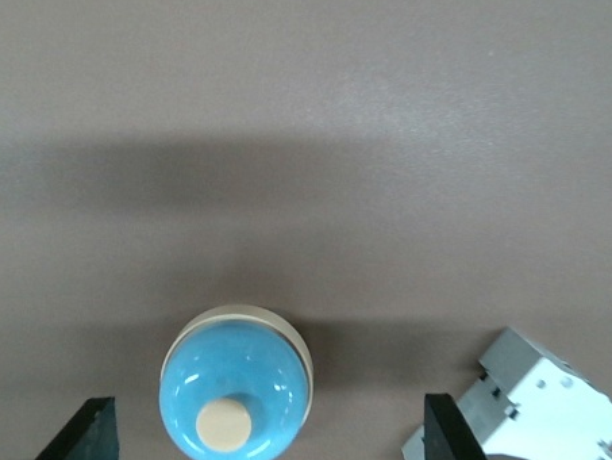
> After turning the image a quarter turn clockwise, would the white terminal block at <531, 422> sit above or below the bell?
below
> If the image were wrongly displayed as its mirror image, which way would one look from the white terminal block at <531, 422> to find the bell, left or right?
right
